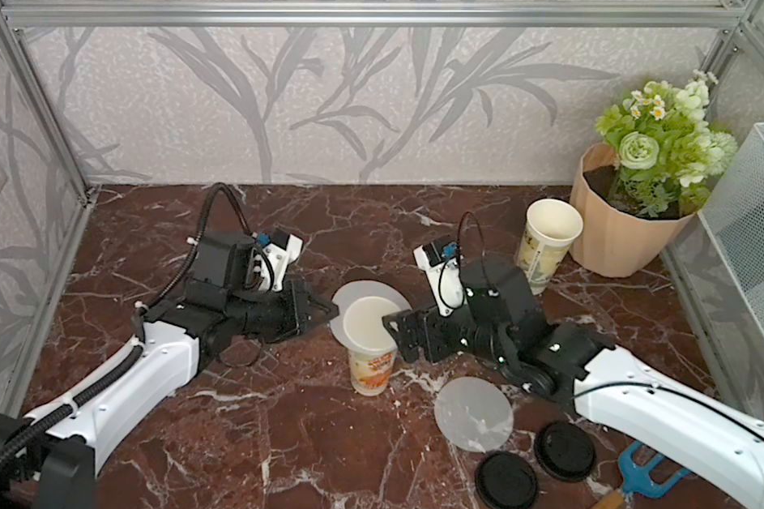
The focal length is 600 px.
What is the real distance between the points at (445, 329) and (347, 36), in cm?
55.6
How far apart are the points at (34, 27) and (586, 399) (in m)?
0.988
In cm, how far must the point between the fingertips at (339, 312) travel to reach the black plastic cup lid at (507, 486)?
34.0
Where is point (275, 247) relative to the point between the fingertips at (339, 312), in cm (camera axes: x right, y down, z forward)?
-8.5, -9.0, -3.7
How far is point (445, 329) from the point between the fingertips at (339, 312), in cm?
16.8
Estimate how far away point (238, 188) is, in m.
1.239
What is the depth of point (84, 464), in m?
0.437
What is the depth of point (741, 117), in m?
1.003
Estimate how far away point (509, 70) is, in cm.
107.0
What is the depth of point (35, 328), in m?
1.079
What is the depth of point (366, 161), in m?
1.236
